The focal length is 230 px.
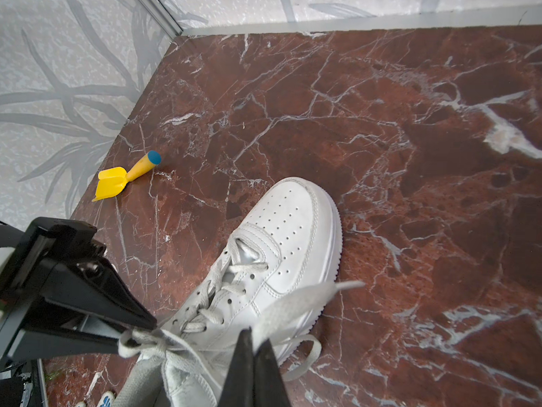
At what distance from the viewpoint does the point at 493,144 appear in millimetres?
209

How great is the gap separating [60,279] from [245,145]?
25.6cm

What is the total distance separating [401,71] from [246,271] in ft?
0.839

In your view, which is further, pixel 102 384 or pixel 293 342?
pixel 102 384

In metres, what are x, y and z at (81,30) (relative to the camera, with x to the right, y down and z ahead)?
(-0.431, -0.367, 0.499)

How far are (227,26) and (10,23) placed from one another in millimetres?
428

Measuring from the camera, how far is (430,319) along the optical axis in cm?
18.9

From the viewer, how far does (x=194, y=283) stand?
0.304m

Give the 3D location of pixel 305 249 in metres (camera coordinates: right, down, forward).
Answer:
(0.028, 0.036, 0.198)

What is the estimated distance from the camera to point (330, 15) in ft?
1.196

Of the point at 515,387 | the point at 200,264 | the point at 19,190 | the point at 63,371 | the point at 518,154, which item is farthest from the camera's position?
the point at 19,190

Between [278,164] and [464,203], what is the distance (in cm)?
18.4

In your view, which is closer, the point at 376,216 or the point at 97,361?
the point at 376,216

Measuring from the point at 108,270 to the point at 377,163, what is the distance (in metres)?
0.269

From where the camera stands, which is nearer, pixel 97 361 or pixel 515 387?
pixel 515 387

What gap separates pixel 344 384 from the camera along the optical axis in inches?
7.81

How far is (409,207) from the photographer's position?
22.0cm

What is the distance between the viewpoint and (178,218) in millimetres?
360

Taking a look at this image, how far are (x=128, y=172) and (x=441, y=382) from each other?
1.709 ft

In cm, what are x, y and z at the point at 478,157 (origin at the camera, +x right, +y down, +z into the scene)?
(17.0, -3.6, 21.1)

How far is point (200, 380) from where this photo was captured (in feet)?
0.528

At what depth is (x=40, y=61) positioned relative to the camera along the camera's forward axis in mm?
469

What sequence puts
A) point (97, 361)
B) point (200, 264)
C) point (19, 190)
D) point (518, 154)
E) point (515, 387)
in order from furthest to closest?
1. point (19, 190)
2. point (97, 361)
3. point (200, 264)
4. point (518, 154)
5. point (515, 387)
